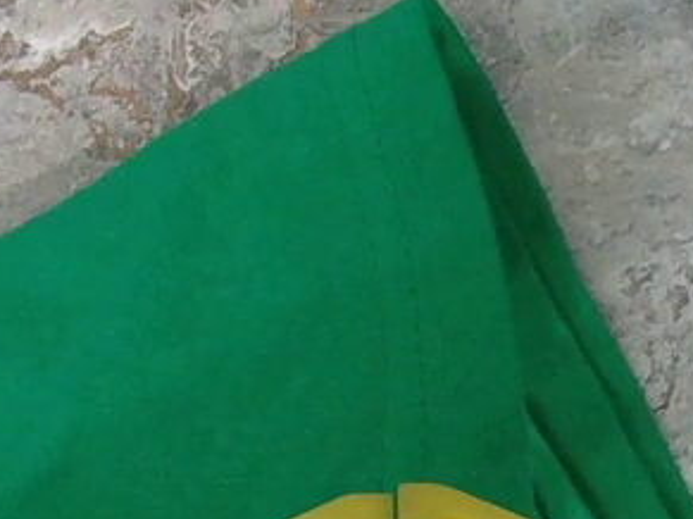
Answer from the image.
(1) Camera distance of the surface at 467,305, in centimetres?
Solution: 16.2
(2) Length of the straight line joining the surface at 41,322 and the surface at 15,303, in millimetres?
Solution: 8
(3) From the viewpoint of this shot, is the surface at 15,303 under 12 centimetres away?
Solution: No
